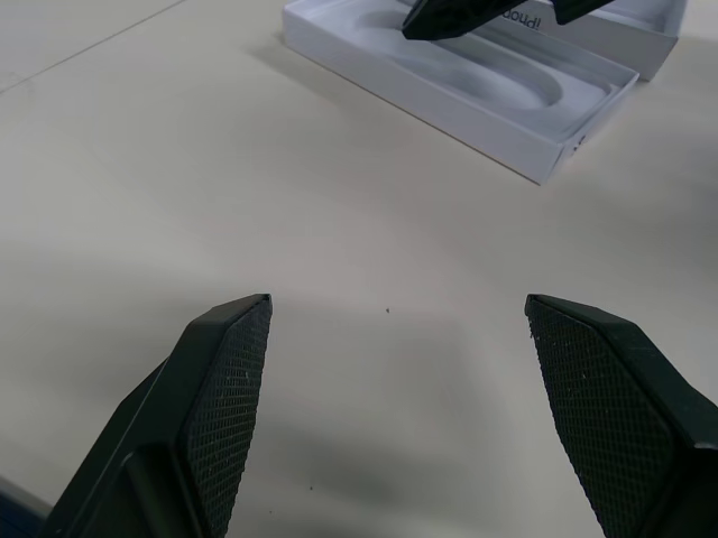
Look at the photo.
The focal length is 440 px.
| direct distance the surface at [594, 337]–the surface at [103, 66] | 24.6 cm |
| viewer distance to the surface at [398, 506] | 10.5 cm |
| estimated 3D distance, the surface at [306, 76] to the surface at [408, 112] | 5.6 cm |
| the surface at [604, 482] camera depth | 7.0 cm |
| distance camera to the surface at [306, 76] | 22.3 cm |
| farther item, the surface at [408, 112] vs the surface at [594, 337] | the surface at [408, 112] |
| the surface at [361, 36] depth (from camera) | 24.8 cm |
